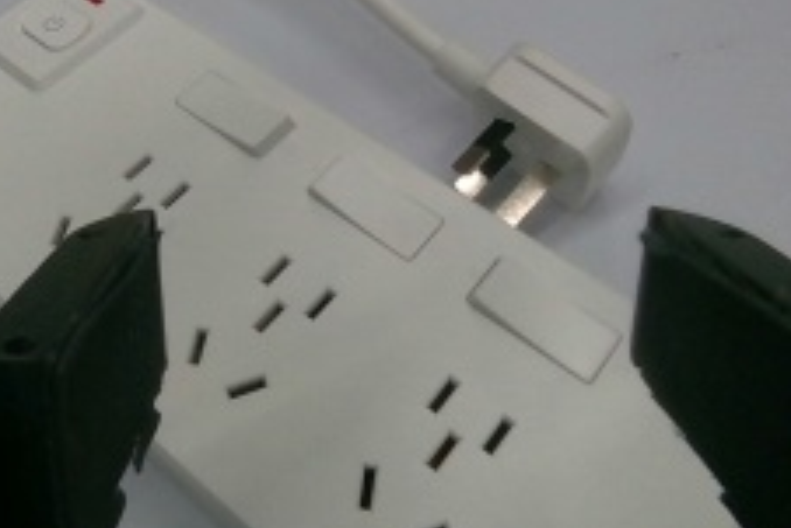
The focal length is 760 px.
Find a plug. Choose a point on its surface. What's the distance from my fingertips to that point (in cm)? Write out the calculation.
Where the fingertips would meet: at (383, 267), depth ≈ 11.4 cm
Plug: at (558, 127), depth ≈ 17.7 cm
Ahead = object depth − fingertip depth = 17.7 − 11.4 = 6.3 cm
Right of the fingertips ≈ 4.6 cm
Down from the fingertips ≈ -2.8 cm
Distance = √(ahead² + right² + down²) = √(6.3² + 4.6² + (-2.8)²) = 8.3 cm
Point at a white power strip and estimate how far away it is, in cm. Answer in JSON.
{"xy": [418, 435], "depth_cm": 14.6}
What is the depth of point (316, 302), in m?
0.162
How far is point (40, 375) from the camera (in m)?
0.068
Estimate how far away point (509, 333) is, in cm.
15.7
